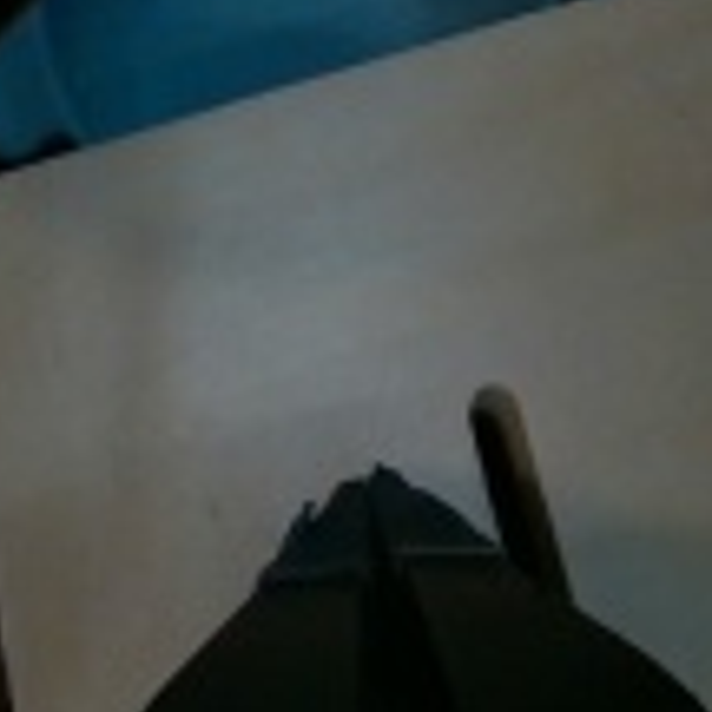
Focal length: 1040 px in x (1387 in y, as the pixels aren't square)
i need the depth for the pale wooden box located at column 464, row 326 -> 15.5 centimeters
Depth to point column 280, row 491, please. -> 14.5 centimeters
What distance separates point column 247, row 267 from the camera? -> 15.2 centimeters
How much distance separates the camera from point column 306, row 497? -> 14.5 centimeters
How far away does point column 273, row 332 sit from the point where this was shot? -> 15.0 centimeters
